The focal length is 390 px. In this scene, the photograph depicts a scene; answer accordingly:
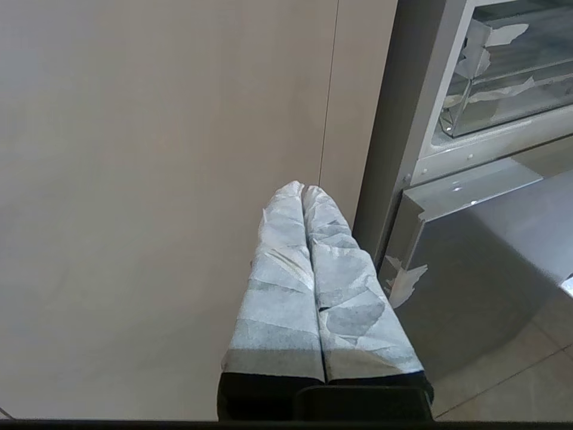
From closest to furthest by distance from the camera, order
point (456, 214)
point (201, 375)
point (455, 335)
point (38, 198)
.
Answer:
1. point (38, 198)
2. point (456, 214)
3. point (201, 375)
4. point (455, 335)

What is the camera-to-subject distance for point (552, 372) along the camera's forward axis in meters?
1.159

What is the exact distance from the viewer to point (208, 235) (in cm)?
43.4

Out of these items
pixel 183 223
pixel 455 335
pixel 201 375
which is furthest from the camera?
pixel 455 335

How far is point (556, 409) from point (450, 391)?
0.926 feet

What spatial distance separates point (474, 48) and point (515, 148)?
0.222 metres

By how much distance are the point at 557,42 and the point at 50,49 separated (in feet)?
1.857

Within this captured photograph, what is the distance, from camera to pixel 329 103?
1.313ft

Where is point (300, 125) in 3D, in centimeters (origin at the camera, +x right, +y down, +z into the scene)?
(1.4, -9.2, 39.9)

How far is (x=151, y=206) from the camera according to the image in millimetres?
372

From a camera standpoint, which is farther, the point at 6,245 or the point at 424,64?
the point at 424,64

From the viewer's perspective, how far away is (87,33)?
10.04 inches

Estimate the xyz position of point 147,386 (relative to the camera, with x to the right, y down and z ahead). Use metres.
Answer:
(-0.213, 0.263, 0.579)

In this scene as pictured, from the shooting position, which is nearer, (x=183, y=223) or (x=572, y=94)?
(x=183, y=223)

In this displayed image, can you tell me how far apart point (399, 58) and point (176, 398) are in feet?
2.014

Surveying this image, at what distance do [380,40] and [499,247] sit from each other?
0.418m

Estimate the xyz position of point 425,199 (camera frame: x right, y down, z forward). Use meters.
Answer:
(0.174, -0.020, 0.498)

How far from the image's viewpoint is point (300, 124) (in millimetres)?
398

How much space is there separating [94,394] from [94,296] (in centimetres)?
21.0

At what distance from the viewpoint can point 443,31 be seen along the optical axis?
1.269 feet

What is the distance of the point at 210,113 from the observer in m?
0.339

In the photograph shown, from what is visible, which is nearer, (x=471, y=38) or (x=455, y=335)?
(x=471, y=38)

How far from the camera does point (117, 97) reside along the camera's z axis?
29.1 centimetres
